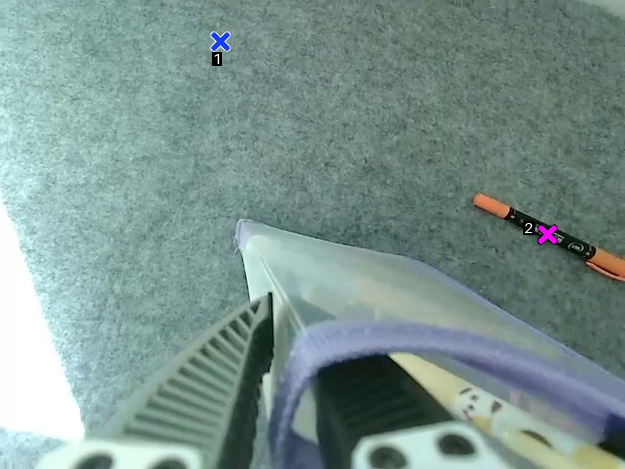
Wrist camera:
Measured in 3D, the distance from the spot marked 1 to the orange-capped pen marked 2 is 27.9 cm.
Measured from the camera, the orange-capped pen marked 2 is 33.0 cm away.
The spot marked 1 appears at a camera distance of 31.8 cm.
